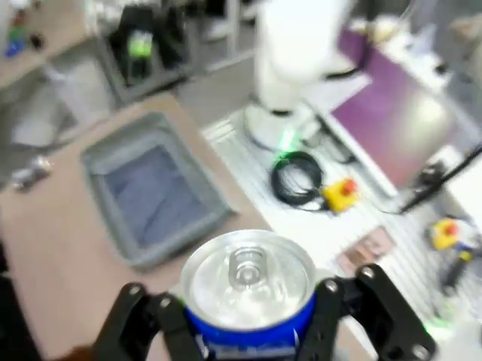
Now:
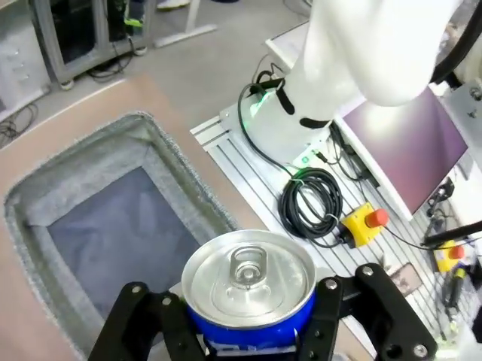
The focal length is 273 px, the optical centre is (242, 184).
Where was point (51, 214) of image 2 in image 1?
[108, 168]
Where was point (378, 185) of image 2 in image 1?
[365, 167]
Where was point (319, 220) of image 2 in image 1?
[303, 191]
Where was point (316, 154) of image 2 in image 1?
[302, 141]
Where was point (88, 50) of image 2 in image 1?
[146, 78]
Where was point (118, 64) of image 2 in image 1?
[175, 88]
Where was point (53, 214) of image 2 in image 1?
[109, 168]
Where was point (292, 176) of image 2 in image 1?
[280, 157]
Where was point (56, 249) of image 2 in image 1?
[108, 187]
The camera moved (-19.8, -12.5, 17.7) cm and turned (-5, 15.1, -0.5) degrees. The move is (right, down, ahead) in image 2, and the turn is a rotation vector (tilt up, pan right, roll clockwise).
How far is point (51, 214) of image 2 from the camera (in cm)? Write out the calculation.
Same point in image 1: (108, 168)
Lens distortion: too large to triangulate
Depth by eye ≈ 29.6 cm
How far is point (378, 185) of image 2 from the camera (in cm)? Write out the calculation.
Same point in image 1: (365, 167)
Lens distortion: too large to triangulate
Depth by eye ≈ 66.8 cm
